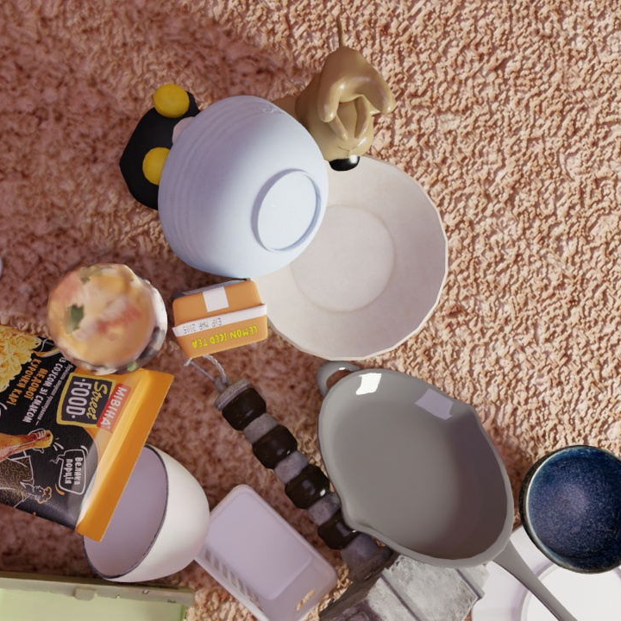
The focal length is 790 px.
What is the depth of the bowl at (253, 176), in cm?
63.1
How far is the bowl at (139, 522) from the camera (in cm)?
68.9
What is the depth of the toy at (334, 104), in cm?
68.0
